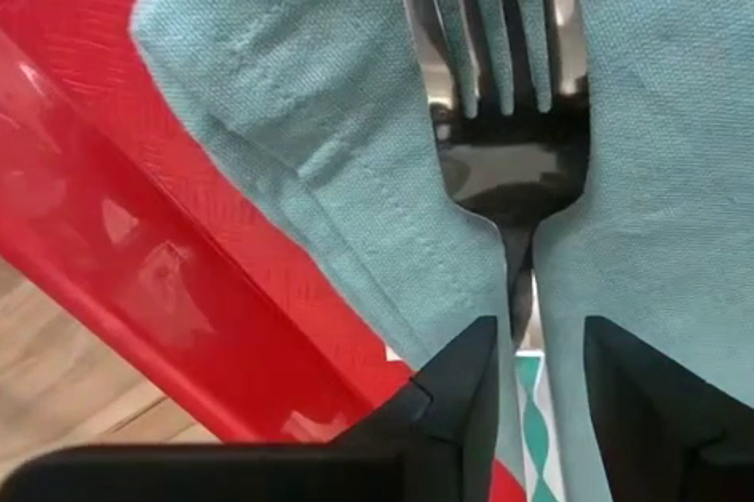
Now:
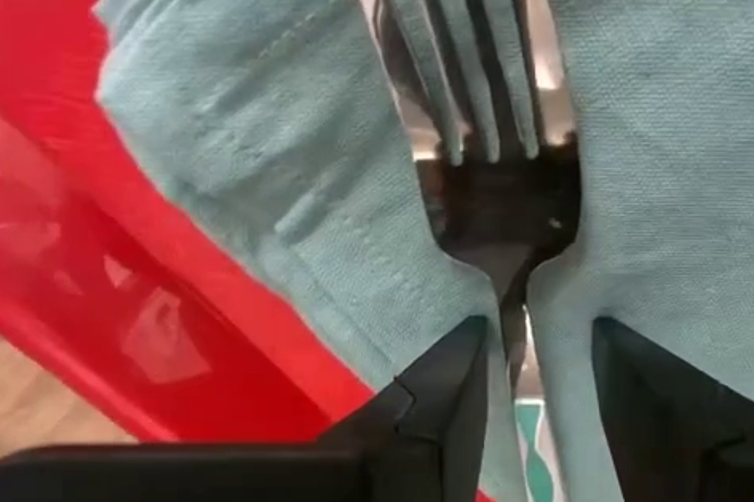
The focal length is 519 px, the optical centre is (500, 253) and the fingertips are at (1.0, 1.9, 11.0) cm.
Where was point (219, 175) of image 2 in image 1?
[249, 114]
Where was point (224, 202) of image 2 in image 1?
[251, 142]
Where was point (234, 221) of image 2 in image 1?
[259, 163]
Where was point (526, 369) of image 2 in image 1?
[528, 324]
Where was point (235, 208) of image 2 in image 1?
[261, 150]
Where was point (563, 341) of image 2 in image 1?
[566, 300]
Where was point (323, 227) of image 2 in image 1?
[344, 174]
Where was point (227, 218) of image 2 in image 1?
[253, 159]
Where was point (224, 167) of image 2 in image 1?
[254, 106]
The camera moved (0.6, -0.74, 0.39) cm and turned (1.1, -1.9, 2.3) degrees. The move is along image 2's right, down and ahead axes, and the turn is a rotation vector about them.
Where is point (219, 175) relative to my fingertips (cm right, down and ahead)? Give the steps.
In image 1: (249, 114)
Lens distortion: small
Corrected for the turn = (249, 114) rotated by (-1.1, 1.9, -2.3) degrees = (266, 136)
Shift in x = 266 - 219 = 47 px
Pixels from centre = 266 - 500 = -234 px
Depth = (focal length × move right - pixels from centre × move ahead) / shift = (519 × 0.6 - (-234) × 0.39) / 47 = (311.4 - (-91.26)) / 47 = 402.66 / 47 = 8.6 cm
Right of the camera = (x - centre x) × depth / focal length = (219 - 500) × 8.6 / 519 = -4.7 cm
Down from the camera = (y - centre y) × depth / focal length = (175 - 253) × 8.6 / 519 = -1.3 cm
Offset = (right, down, depth) - fingertips = (-4.7, -1.3, 8.6) - (1.0, 1.9, 11.0) = (-5.7, -3.2, -2.4) cm
Would the fingertips close on that exact spot? no
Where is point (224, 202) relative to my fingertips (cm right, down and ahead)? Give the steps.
In image 1: (251, 142)
Lens distortion: small
Corrected for the turn = (251, 142) rotated by (-1.1, 1.9, -2.3) degrees = (269, 164)
Shift in x = 269 - 224 = 45 px
Pixels from centre = 269 - 500 = -231 px
Depth = (focal length × move right - pixels from centre × move ahead) / shift = (519 × 0.6 - (-231) × 0.39) / 45 = (311.4 - (-90.09)) / 45 = 401.49 / 45 = 8.9 cm
Right of the camera = (x - centre x) × depth / focal length = (224 - 500) × 8.9 / 519 = -4.7 cm
Down from the camera = (y - centre y) × depth / focal length = (202 - 253) × 8.9 / 519 = -0.9 cm
Offset = (right, down, depth) - fingertips = (-4.7, -0.9, 8.9) - (1.0, 1.9, 11.0) = (-5.7, -2.8, -2.1) cm
Would the fingertips close on that exact spot? no
